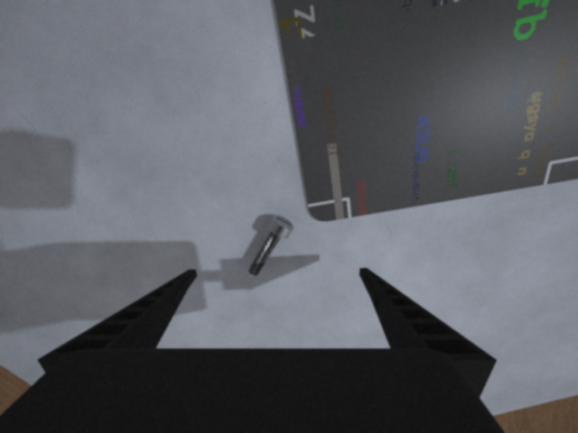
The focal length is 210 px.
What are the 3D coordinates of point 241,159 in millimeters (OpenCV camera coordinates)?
(-29, -35, 126)

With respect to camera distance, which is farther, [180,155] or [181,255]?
[181,255]

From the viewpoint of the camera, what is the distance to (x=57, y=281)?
16.1 centimetres

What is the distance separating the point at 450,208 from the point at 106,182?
22.2 centimetres

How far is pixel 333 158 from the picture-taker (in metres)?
0.12

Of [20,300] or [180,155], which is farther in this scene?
[20,300]

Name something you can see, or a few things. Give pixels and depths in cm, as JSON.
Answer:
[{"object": "bolt", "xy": [278, 230], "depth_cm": 12.7}]

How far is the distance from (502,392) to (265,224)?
0.938 feet

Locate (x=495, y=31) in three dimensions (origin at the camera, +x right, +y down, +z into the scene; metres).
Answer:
(0.100, -0.090, 0.101)

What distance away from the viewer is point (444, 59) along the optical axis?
4.16 inches

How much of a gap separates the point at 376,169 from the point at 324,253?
6.5 centimetres

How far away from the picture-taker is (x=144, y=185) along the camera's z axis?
0.13m

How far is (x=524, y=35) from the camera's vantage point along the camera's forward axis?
102mm

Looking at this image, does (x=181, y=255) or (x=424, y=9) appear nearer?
(x=424, y=9)

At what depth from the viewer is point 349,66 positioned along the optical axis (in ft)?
0.35

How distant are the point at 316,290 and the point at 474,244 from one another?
115mm

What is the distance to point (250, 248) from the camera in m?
0.15

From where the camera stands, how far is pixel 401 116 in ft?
0.38
